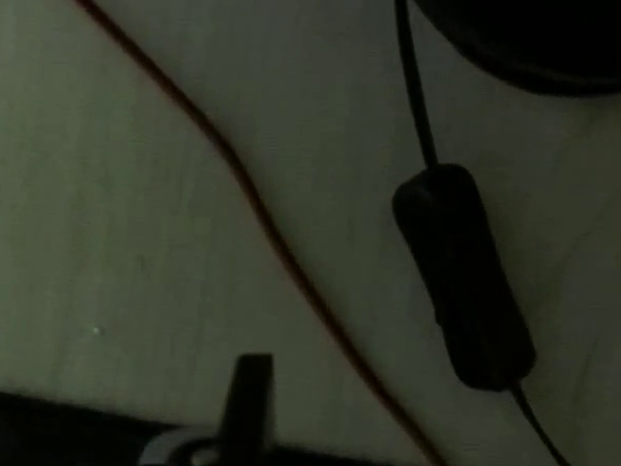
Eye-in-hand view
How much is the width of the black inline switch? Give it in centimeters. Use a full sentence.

From the image, the width of the black inline switch is estimated at 2.0 cm.

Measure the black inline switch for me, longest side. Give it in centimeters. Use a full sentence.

A ruler laid along the black inline switch would read about 5.9 cm.

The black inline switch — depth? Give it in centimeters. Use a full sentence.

The black inline switch has a depth from the camera of 18.9 cm.

